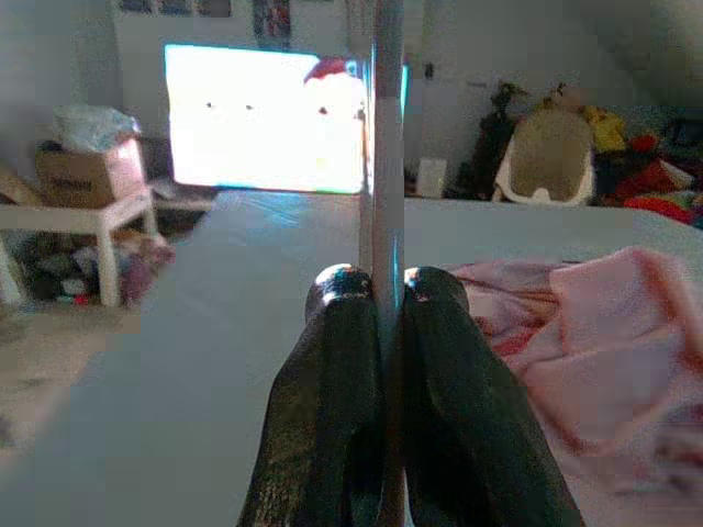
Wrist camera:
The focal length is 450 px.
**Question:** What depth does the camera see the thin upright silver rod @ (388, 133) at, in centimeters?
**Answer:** 8.9cm

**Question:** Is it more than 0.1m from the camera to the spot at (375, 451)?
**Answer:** No

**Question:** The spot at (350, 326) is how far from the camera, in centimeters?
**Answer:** 7.2cm

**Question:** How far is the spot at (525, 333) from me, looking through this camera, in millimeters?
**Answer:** 268mm

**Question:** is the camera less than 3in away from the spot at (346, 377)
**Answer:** Yes

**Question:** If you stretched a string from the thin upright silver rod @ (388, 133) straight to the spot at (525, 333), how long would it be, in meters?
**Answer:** 0.215m

